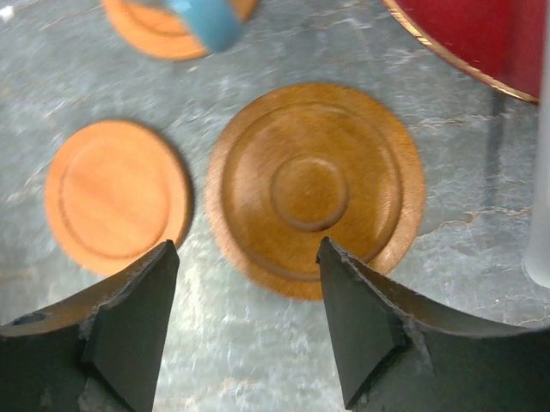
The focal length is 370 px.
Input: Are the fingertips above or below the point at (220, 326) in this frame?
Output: above
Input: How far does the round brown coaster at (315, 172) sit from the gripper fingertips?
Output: 2.5 in
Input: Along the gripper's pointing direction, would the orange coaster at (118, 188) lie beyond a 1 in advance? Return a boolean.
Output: true
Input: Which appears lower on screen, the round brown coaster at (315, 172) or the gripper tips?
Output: the gripper tips
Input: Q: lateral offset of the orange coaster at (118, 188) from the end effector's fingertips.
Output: left 2.9 in
